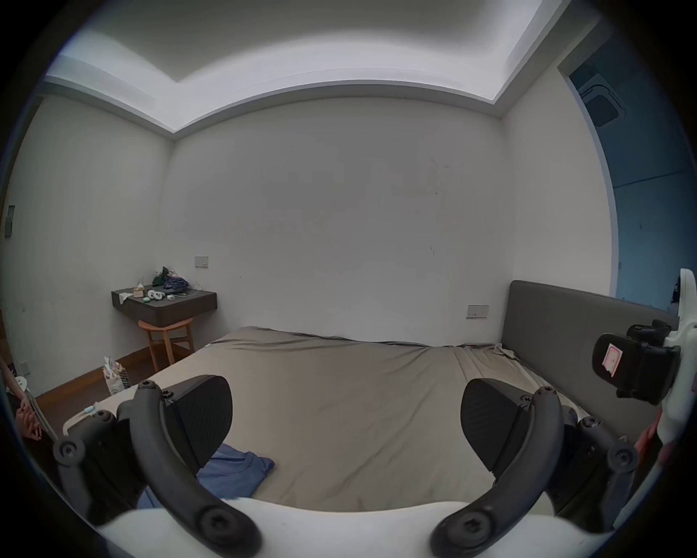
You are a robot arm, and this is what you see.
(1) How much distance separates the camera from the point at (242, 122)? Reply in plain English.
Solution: The distance from the camera to the point at (242, 122) is 4.3 feet.
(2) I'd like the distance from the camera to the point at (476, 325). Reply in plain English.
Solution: The range from the camera to the point at (476, 325) is 4.2 feet.
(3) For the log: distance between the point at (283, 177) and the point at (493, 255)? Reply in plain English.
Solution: The straight-line distance between the point at (283, 177) and the point at (493, 255) is 5.3 feet.
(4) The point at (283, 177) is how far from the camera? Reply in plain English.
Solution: Looking through the camera, the point at (283, 177) is about 4.4 feet away.
